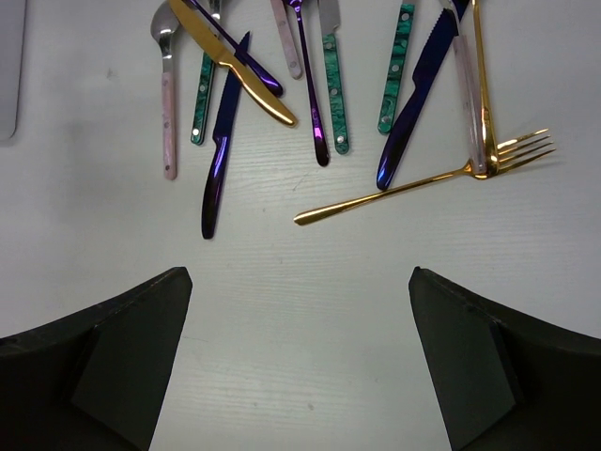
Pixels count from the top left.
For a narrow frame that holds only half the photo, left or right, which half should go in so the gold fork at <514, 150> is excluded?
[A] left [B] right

[A] left

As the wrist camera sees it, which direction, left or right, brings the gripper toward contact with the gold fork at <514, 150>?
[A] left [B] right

[B] right

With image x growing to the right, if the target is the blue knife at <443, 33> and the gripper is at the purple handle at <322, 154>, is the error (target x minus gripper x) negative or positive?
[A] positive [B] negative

[A] positive

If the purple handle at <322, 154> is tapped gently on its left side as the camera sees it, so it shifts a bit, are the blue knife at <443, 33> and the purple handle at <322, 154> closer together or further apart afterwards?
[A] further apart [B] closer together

[B] closer together

